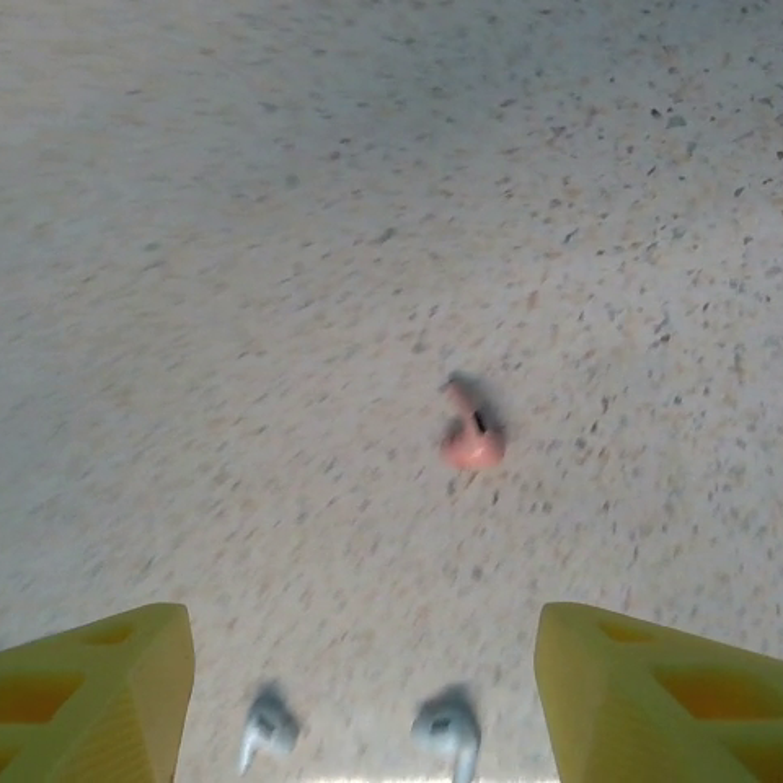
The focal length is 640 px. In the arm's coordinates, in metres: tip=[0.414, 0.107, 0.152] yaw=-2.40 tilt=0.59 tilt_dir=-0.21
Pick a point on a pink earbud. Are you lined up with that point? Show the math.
Pink earbud: at (472, 444)
Where the gripper would land: (506, 497)
Error right in the picture ~ -0.011 m
Error up in the picture ~ 0.019 m
Picture right, in the arm's axes = (cos(yaw), sin(yaw)) = (cos(-2.40), sin(-2.40)) = (-0.737, -0.675)
Picture up, in the arm's axes = (-sin(yaw), cos(yaw)) = (0.675, -0.737)
Move = error right * picture right + error up * picture up = -0.011 * (-0.737, -0.675) + 0.019 * (0.675, -0.737) = (0.021, -0.007) m
Target = tip + move = (0.414, 0.107) + (0.021, -0.007) = (0.435, 0.100) m
Length of the move = sqrt(0.021**2 + (-0.007)**2) = 0.022 m
Lined up (within 0.02 m)? 0.022 >= 0.02, so no
